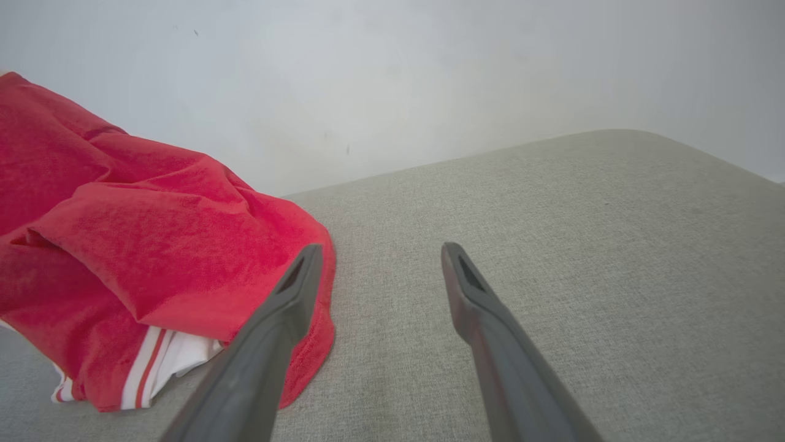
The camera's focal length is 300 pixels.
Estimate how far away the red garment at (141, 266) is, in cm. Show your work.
Real size ≈ 19.4 cm
Opposite edges: (85, 399), (191, 151)
Size in pixels = √((191 − 85)² + (399 − 151)²) = 270 px
Distance = focal length × real size / size in pixels = 300 × 19.4 / 270 = 21.6 cm
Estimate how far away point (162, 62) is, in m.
0.470
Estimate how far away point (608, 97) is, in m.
0.521
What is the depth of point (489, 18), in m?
0.456
